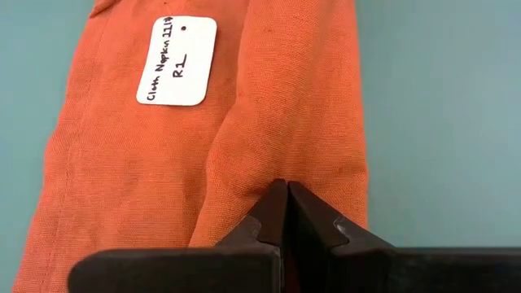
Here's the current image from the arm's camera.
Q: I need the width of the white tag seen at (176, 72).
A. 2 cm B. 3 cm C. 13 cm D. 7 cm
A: B
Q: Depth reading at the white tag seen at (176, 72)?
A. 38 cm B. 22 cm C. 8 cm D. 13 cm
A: D
